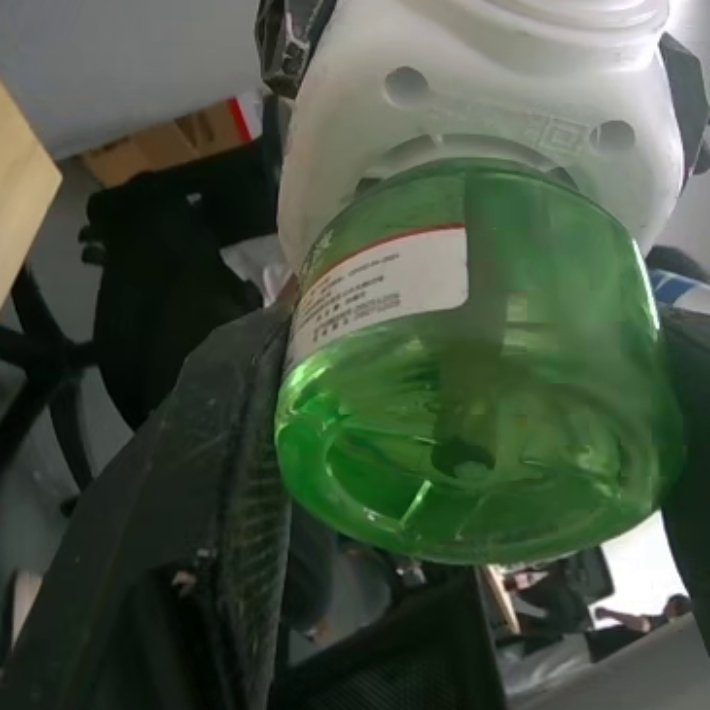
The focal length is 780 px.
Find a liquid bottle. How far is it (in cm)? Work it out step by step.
Position in the image: (469, 378)
Edge pixels: (286, 361), (664, 361)
Size in the image = 664 - 286 = 378 px
Physical size ≈ 3.8 cm
Depth = focal length * physical size / size in the image = 780 * 3.8 / 378 = 7.8 cm
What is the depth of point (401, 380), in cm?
7.3
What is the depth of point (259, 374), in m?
0.078
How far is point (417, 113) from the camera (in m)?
0.095
